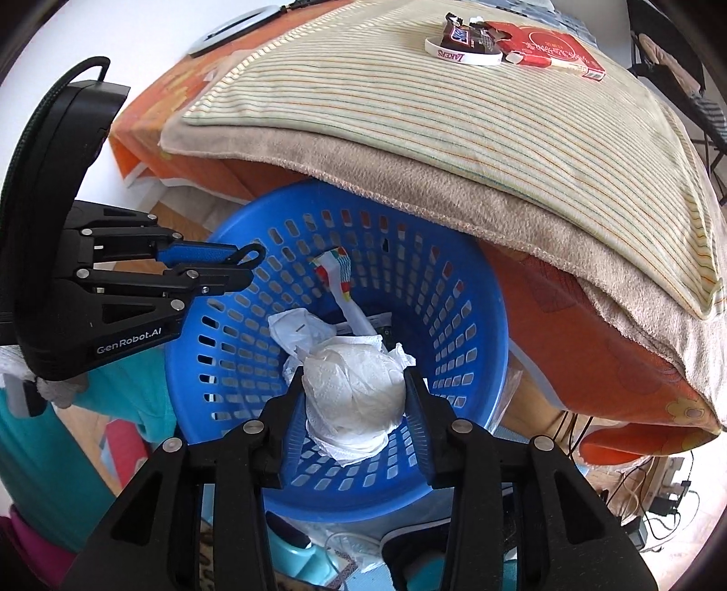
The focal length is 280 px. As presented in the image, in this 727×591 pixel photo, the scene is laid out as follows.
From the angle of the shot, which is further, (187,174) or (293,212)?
(187,174)

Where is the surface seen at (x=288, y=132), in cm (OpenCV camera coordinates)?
(-4.6, -11.2, 15.6)

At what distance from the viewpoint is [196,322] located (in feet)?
0.702

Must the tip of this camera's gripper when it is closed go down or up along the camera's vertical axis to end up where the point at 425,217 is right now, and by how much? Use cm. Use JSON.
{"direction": "up", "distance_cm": 7.9}

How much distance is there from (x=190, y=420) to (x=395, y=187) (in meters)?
0.206

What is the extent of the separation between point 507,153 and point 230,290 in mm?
179

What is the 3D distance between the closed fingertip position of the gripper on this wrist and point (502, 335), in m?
0.090

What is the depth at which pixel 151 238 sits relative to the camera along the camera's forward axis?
0.429 ft

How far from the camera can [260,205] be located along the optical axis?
0.215 meters

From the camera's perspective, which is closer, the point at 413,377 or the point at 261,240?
the point at 413,377

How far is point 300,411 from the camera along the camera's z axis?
0.097 meters

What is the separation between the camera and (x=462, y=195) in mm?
125

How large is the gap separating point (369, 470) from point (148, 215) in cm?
24.4

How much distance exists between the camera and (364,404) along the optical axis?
112 mm

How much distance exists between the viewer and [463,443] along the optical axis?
0.224 feet

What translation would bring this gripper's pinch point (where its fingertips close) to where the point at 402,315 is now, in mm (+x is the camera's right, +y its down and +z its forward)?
(60, -18, 253)

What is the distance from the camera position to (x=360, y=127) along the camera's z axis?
143mm

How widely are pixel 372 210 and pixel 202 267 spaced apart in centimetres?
14.4

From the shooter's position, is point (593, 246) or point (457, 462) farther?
point (593, 246)

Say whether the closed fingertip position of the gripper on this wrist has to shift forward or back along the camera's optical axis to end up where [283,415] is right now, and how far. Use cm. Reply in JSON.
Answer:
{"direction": "back", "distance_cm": 4.2}

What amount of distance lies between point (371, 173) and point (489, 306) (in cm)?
10.6

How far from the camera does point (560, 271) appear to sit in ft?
0.364

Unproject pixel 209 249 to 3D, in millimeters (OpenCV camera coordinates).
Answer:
(-97, -34, 163)

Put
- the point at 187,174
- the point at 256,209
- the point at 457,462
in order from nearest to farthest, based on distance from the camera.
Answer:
the point at 457,462 → the point at 256,209 → the point at 187,174

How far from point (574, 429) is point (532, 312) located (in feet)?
1.026

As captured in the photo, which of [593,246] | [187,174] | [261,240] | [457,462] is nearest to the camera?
[457,462]

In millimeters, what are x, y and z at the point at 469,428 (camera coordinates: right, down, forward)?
(34, 38, 74)
